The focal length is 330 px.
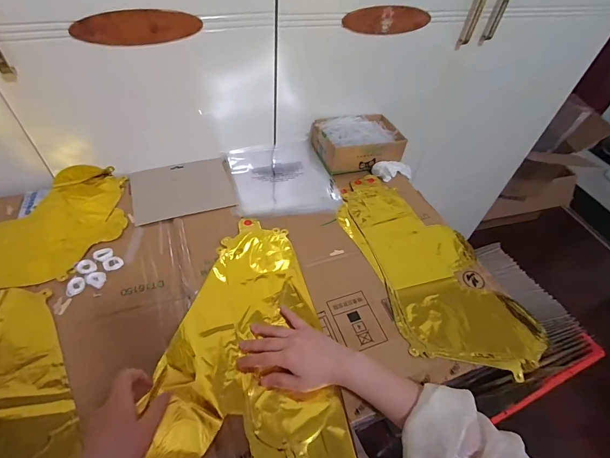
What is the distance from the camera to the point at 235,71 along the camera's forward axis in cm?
66.4

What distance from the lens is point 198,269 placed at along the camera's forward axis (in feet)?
1.84

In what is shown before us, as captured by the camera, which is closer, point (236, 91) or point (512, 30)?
point (236, 91)

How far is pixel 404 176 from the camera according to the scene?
779mm

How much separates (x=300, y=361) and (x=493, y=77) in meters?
1.25

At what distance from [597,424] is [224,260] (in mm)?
1734

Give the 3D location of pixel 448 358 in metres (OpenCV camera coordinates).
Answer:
(0.215, 0.195, 0.499)

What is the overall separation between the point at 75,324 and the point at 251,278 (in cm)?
26.2

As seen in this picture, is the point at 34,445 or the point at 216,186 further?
the point at 216,186

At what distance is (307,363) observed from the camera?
435 mm

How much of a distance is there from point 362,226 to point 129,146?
0.50 m

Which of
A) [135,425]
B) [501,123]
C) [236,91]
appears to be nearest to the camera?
[135,425]

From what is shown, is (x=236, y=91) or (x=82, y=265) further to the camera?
(x=236, y=91)

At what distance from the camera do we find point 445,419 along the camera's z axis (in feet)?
1.24

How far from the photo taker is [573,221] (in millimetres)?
1871

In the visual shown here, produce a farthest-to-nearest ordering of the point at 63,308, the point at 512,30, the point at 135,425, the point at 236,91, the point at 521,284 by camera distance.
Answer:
the point at 512,30
the point at 521,284
the point at 236,91
the point at 63,308
the point at 135,425

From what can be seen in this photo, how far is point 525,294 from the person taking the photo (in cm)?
93.3

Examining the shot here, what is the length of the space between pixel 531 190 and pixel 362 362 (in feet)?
5.75

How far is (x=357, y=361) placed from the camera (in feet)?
1.43

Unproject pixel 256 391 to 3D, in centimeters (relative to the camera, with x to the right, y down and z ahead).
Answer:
(-6.5, 21.7, 44.2)

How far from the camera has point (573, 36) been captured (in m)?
0.92

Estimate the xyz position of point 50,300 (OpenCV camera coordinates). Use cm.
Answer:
(-38.2, 10.7, 49.5)

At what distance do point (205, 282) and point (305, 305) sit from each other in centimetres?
17.0
